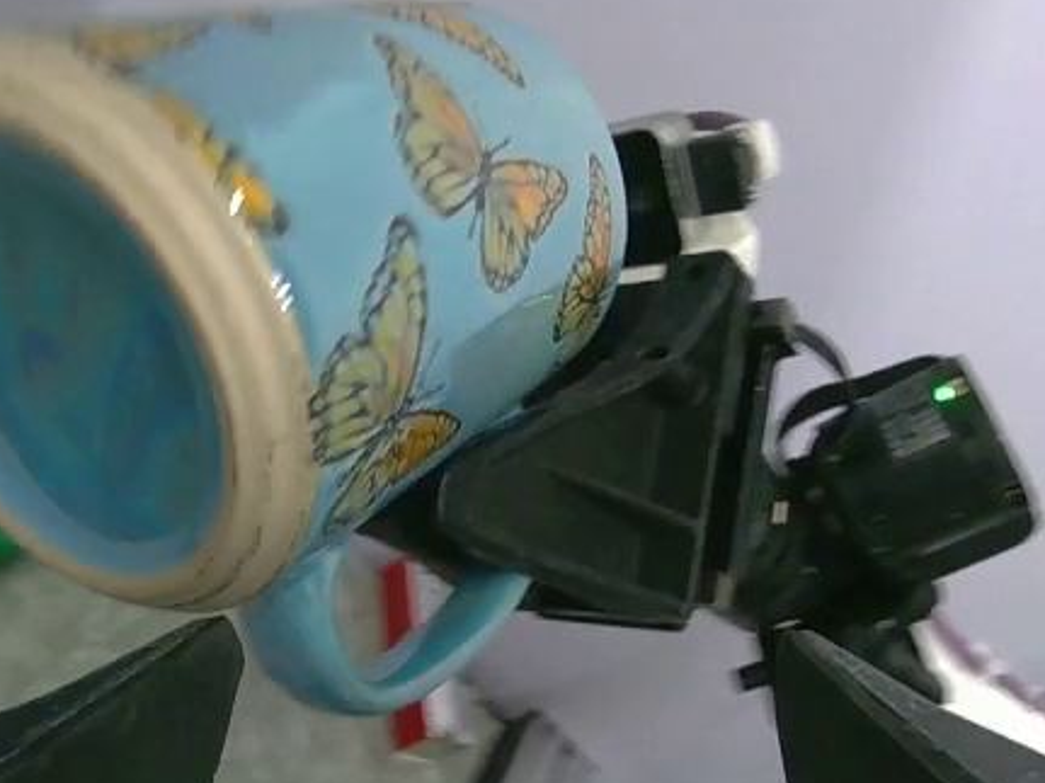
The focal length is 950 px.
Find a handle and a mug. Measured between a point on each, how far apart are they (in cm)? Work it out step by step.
Handle: at (287, 624), depth: about 16.4 cm
Mug: at (212, 272), depth: about 11.1 cm
Gap in the image plane: about 4.7 cm
Depth gap = 16.4 - 11.1 = 5.3 cm
Total distance = sqrt(gap in the image plane^2 + depth gap^2) = sqrt(4.7^2 + 5.3^2) = 7.1 cm
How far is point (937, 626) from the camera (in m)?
0.424
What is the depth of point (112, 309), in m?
0.126
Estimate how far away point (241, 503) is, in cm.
12.5
